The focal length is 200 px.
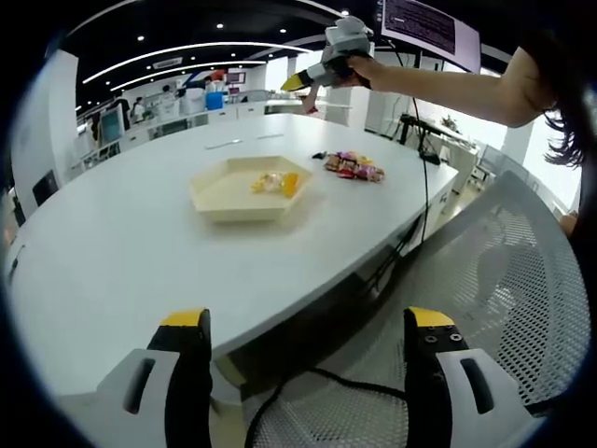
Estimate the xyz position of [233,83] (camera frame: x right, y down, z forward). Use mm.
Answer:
(-1948, -3824, 4002)

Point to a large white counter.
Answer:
(121, 243)

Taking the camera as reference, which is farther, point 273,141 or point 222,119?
point 222,119

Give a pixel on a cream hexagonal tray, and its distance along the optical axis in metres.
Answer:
(244, 189), 0.326 metres

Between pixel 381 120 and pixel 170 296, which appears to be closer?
pixel 170 296

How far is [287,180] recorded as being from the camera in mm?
316

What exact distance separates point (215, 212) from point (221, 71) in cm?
753.3

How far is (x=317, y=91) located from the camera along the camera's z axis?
0.994ft

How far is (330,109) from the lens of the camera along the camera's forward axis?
3824mm

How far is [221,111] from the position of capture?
198.7cm

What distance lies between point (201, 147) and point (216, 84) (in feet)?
19.139

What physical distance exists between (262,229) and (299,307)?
0.118 metres

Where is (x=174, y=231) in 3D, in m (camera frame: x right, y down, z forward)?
(-0.190, 0.007, 0.239)

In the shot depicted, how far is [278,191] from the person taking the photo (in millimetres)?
319

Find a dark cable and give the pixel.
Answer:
(351, 383)

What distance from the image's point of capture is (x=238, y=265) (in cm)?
20.5

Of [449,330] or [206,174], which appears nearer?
[449,330]

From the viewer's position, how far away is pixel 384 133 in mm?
4270

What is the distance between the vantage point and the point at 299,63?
171.86 inches

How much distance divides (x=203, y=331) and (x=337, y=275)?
0.496 feet
